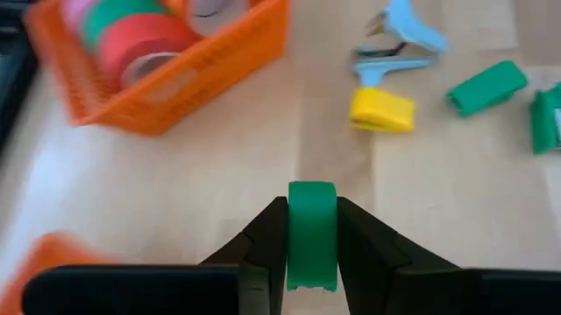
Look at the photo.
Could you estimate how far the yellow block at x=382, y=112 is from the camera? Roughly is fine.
approx. 16 centimetres
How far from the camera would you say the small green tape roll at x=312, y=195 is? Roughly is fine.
approx. 10 centimetres
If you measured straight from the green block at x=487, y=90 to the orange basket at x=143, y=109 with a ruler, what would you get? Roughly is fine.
approx. 20 centimetres
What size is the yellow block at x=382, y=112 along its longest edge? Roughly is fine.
approx. 4 centimetres
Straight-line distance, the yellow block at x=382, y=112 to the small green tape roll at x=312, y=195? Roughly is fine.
approx. 9 centimetres
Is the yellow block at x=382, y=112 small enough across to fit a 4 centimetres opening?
yep
